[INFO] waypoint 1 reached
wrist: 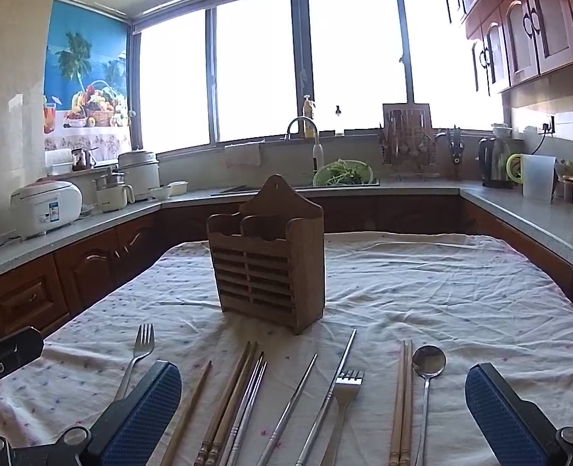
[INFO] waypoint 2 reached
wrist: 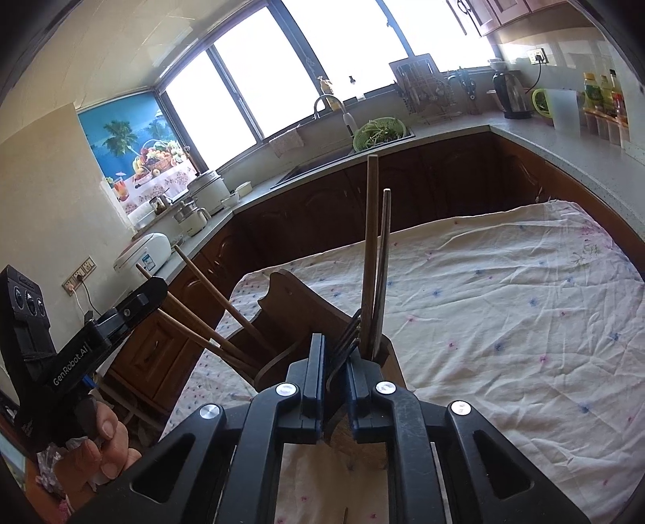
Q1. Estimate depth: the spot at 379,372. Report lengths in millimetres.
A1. 91 mm

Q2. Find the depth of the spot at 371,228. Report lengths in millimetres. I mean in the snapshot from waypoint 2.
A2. 107 mm

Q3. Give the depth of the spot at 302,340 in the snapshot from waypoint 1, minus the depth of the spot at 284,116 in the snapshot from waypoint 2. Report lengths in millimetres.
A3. -1299 mm

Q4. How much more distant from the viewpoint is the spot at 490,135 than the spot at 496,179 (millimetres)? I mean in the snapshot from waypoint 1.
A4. 482 mm

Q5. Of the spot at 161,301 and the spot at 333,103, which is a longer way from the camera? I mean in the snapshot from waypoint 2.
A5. The spot at 333,103

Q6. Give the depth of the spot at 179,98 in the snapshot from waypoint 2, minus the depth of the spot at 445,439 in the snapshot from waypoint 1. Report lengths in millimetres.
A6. 1462 mm

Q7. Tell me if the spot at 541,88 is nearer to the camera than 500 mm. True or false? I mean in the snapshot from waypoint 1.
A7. False

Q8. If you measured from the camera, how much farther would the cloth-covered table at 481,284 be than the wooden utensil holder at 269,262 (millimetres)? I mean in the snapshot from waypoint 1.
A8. 67 mm

